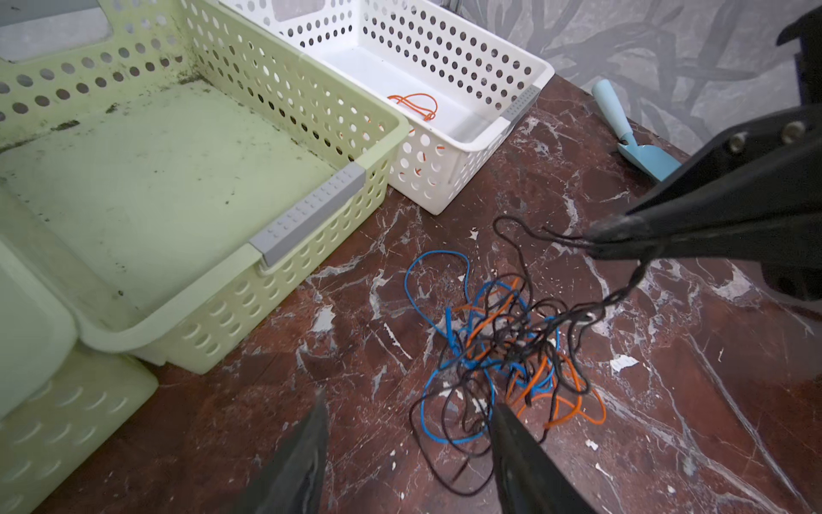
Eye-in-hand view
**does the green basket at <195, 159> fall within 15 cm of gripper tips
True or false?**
False

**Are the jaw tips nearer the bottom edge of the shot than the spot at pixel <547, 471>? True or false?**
False

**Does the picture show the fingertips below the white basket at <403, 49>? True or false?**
True

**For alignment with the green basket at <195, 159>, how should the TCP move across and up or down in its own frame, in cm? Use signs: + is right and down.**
[-20, -4]

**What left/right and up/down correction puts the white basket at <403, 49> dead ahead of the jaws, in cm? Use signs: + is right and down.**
[-1, -15]

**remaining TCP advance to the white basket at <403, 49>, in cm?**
42

